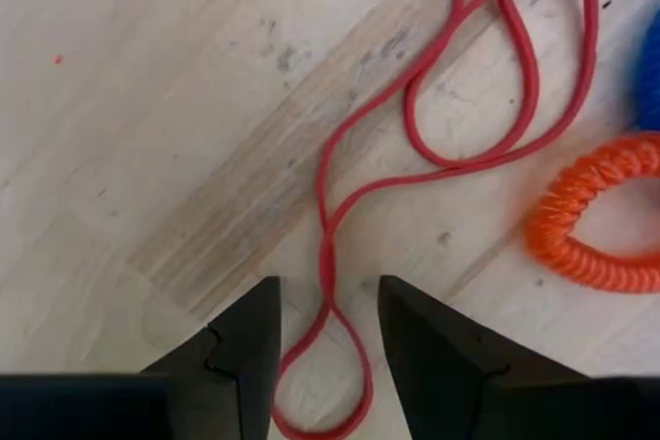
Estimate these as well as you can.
Because of the blue coil at pixel 659,73, which side of the frame is the safe lane, right or left?
Left.
If the items were listed from top to bottom as they appear in the image, would the blue coil at pixel 659,73 come before the orange coil at pixel 642,155?
Yes.
To get the orange coil at pixel 642,155 farther from the gripper, should someone slide it right or left in the camera image?
Right.
If the right side of the image is trimmed away right up to the gripper, is the blue coil at pixel 659,73 removed?
Yes.
